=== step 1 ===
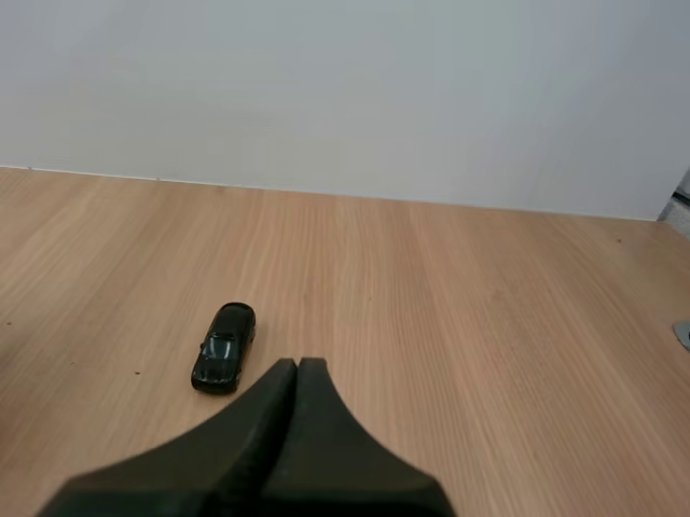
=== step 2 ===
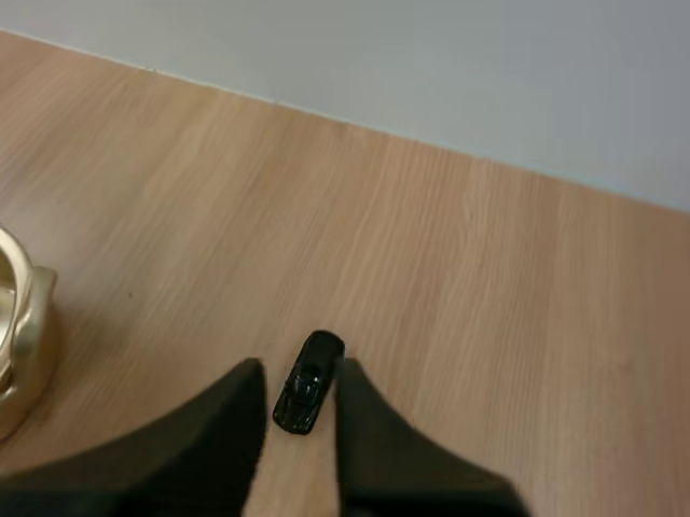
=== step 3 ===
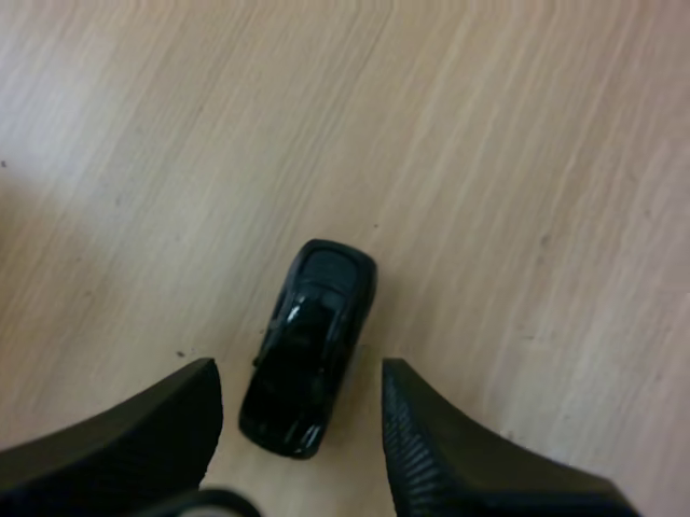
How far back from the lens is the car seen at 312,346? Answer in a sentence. From the viewpoint of this photo, the car seen at 312,346 is 12.5 centimetres away.
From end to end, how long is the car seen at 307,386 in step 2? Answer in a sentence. In the real world, the longest dimension of the car seen at 307,386 in step 2 is about 6.7 centimetres.
